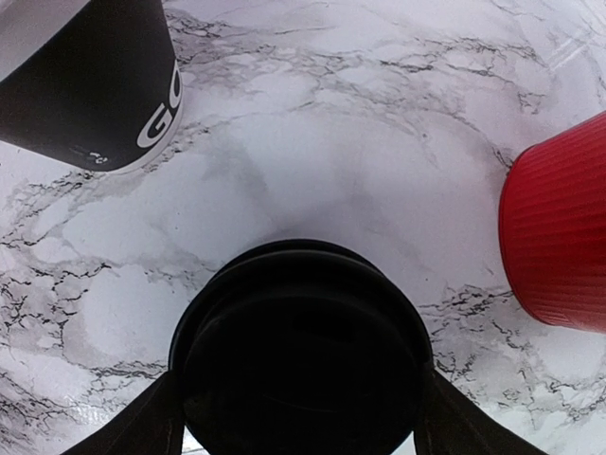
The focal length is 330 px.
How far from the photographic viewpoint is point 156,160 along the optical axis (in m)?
0.14

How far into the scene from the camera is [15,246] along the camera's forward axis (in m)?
0.13

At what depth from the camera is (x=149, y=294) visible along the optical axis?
0.13 metres

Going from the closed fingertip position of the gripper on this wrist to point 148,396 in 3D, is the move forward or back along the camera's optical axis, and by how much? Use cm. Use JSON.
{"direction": "back", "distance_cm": 1.9}

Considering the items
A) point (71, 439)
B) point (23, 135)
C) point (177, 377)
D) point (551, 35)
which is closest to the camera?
point (23, 135)

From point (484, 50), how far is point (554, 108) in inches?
2.37

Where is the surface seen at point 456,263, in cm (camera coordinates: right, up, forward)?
(7.5, -1.8, 13.8)

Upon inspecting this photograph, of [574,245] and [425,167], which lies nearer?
[574,245]

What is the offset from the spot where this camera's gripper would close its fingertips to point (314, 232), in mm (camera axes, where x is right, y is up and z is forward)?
(7, 48, 42)

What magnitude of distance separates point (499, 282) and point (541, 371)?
65 millimetres

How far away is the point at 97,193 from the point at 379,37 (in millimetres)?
162

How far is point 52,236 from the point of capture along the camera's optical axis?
12.9 cm

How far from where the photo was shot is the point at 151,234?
0.13 meters

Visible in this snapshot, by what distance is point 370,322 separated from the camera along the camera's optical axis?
3.21 inches

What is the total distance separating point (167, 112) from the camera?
11.5 cm

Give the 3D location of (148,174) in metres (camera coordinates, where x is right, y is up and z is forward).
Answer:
(-0.066, 0.022, 0.135)

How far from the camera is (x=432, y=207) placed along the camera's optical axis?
0.461 ft

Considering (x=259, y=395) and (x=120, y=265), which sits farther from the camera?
(x=120, y=265)

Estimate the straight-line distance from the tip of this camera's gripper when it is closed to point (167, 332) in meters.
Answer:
0.07

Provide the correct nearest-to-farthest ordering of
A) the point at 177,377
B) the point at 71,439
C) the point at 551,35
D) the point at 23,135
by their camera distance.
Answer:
the point at 23,135 < the point at 177,377 < the point at 71,439 < the point at 551,35

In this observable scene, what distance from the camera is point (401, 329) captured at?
0.09 meters

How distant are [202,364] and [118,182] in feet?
0.31

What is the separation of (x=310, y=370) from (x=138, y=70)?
0.10m

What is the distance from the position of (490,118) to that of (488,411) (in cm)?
15.6

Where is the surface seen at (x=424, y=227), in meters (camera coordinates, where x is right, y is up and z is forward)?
(0.058, -0.001, 0.139)

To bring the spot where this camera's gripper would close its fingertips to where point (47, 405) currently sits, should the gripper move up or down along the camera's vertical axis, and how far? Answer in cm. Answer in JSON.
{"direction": "down", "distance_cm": 4.2}

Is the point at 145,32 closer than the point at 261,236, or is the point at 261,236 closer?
the point at 145,32
